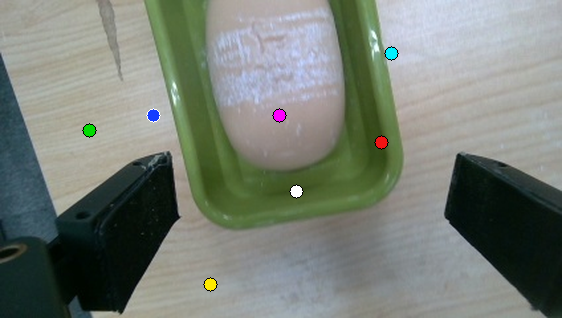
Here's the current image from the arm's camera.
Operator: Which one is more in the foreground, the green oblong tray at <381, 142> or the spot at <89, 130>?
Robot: The green oblong tray at <381, 142>.
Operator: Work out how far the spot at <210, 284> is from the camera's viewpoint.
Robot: Around 17.4 centimeters.
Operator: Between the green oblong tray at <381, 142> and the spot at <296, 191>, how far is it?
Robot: Around 4.8 centimeters.
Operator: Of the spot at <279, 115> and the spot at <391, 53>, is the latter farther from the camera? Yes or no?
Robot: Yes.
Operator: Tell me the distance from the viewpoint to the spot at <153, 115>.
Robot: Around 16.7 centimeters.
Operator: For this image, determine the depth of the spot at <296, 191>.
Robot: Around 14.6 centimeters.
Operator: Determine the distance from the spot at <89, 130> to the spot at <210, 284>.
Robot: Around 11.9 centimeters.
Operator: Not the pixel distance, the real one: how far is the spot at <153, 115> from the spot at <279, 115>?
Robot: Around 9.1 centimeters.
